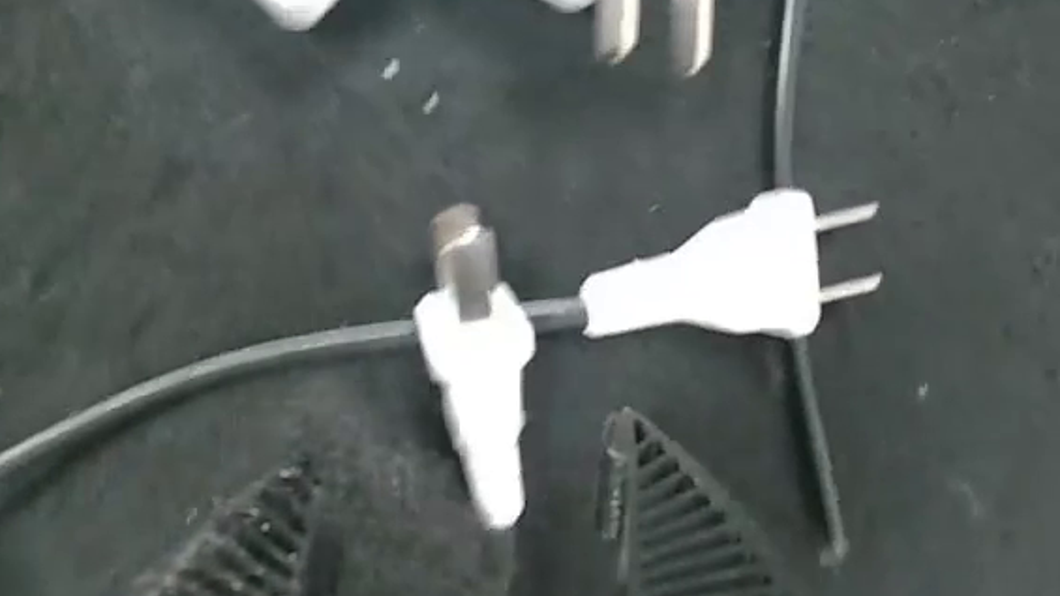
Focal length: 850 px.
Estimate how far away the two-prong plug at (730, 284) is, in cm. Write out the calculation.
Physical size ≈ 2.1 cm
Edge pixels: (730, 214), (730, 332)
Size in the image = 332 − 214 = 118 px
Distance from the camera = focal length × physical size / size in the image = 850 × 2.1 / 118 = 15.1 cm
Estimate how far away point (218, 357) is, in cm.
14.1
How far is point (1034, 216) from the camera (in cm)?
16.5
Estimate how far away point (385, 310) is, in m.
0.145
